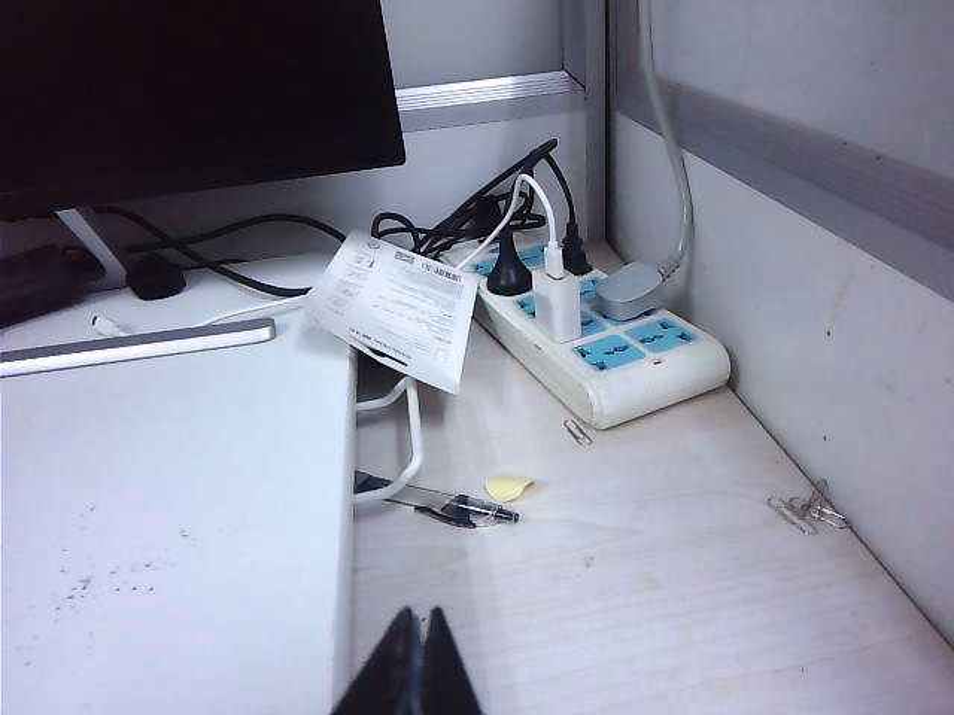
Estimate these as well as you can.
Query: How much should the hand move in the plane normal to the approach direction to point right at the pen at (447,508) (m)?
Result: The in-plane displacement from the gripper axis to the pen at (447,508) amounts to 0.016 metres left and 0.184 metres down.
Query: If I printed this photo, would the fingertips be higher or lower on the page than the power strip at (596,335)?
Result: The fingertips are lower in the photo.
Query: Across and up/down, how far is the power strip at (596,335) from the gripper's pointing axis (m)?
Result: In gripper coordinates, pointing the fingers straight at the power strip at (596,335) calls for a shift of 0.077 metres right and 0.146 metres down.
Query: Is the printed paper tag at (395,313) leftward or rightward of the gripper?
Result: Aligning the TCP with the printed paper tag at (395,313) requires a shift to the left.
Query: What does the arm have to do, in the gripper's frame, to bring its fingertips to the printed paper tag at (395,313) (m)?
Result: In the end effector's own frame, reaching the printed paper tag at (395,313) takes a move of 0.059 metres left, 0.133 metres down and 0.340 metres forward.
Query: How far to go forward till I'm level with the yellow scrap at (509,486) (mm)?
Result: For the fingertips to be even with the yellow scrap at (509,486), the arm must advance 227 millimetres.
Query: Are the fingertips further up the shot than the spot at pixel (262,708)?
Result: Yes.
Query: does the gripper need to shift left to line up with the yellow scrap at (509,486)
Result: No.
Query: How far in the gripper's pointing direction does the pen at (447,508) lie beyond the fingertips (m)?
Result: The approach depth from the fingertips to the pen at (447,508) is about 0.210 metres.
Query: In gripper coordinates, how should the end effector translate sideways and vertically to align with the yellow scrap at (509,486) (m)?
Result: In the gripper's own frame, pointing the fingers straight at the yellow scrap at (509,486) calls for a shift of 0.018 metres right and 0.183 metres down.
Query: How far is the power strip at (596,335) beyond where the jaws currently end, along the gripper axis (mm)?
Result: The axial distance from the jaws to the power strip at (596,335) is 337 millimetres.
